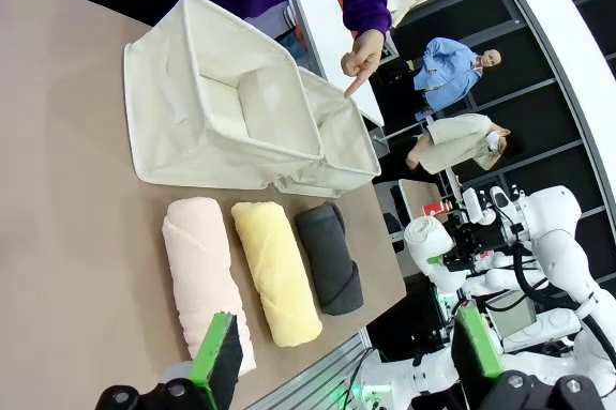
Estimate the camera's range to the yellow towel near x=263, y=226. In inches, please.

I'd estimate 21.6 in.

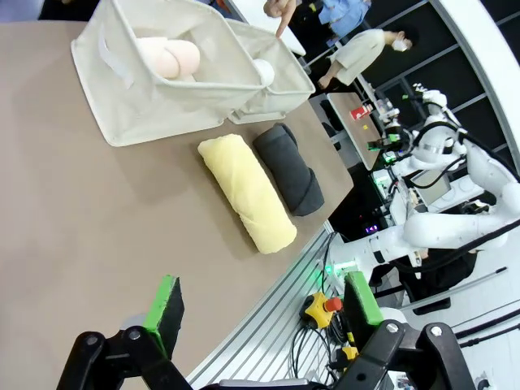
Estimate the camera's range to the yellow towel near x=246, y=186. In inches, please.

I'd estimate 19.0 in.

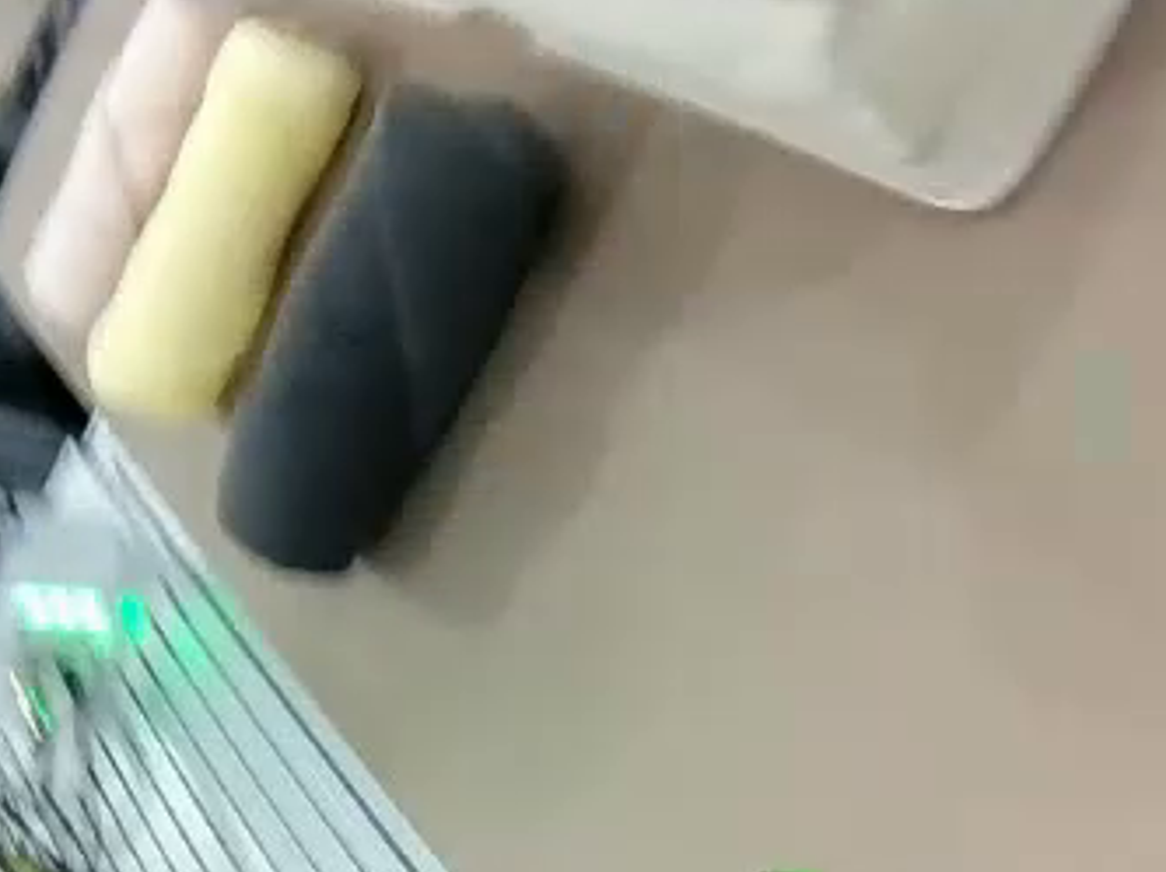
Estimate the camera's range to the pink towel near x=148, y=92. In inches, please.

I'd estimate 29.4 in.

